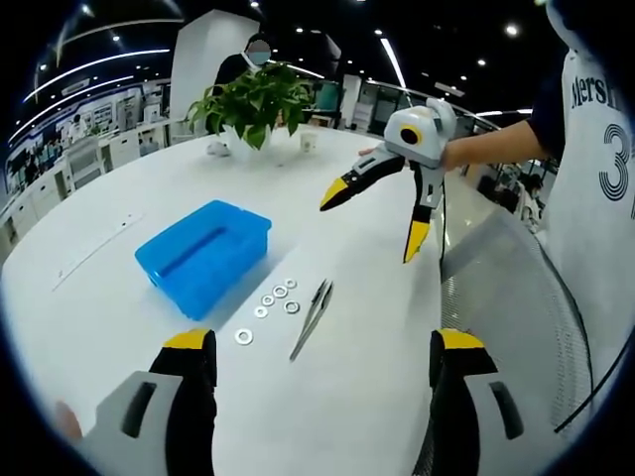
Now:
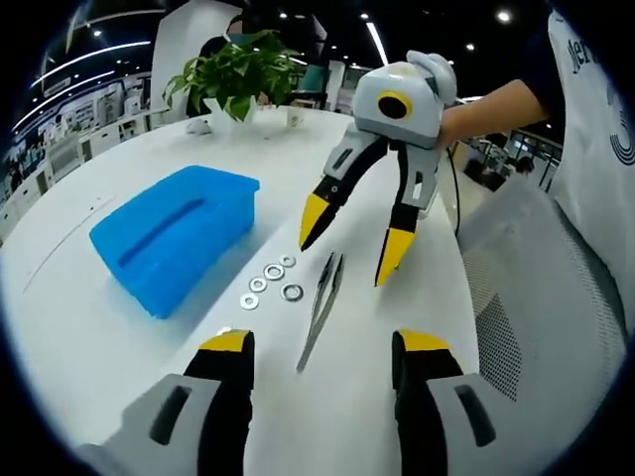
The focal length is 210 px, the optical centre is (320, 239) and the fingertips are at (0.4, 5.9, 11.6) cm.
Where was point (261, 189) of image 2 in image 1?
[273, 227]
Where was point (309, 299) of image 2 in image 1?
[303, 313]
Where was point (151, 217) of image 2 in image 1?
[184, 242]
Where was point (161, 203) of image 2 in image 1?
[192, 231]
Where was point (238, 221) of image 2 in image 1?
[254, 252]
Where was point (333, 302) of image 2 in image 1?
[321, 317]
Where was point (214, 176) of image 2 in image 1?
[235, 212]
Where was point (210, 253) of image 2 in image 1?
[233, 275]
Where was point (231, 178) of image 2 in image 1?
[249, 216]
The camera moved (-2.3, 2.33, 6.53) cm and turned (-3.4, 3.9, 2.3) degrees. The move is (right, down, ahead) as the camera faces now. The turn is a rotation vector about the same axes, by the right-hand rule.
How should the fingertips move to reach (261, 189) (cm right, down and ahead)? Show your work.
In image 1: (273, 227)
Lens distortion: too large to triangulate
Depth by eye ~ 30.3 cm
Right of the camera ~ -9.0 cm
Down from the camera ~ -7.5 cm
From the fingertips = (right, down, depth) - fingertips = (-9.0, -7.5, 30.3) - (0.4, 5.9, 11.6) = (-9.4, -13.4, 18.7) cm
Is that point where the fingertips would close? no
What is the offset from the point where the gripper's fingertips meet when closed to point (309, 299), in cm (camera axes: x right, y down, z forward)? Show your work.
In image 1: (303, 313)
Lens distortion: small
With the camera's turn undone = (303, 313) rotated by (3.4, -3.9, -2.3) degrees = (292, 301)
Disparity in x = 292 - 309 = -17 px
Pixels from centre = 292 - 320 = -28 px
Depth = (focal length * move right - pixels from centre * move ahead) / disparity = (210 * (-2.3) - (-28) * 6.53) / (-17) = (-483 - (-182.84)) / (-17) = -300.16 / (-17) = 17.7 cm
Right of the camera ~ -1.0 cm
Down from the camera ~ 5.3 cm
From the fingertips = (right, down, depth) - fingertips = (-1.0, 5.3, 17.7) - (0.4, 5.9, 11.6) = (-1.4, -0.6, 6.1) cm
Is that point where the fingertips would close? no
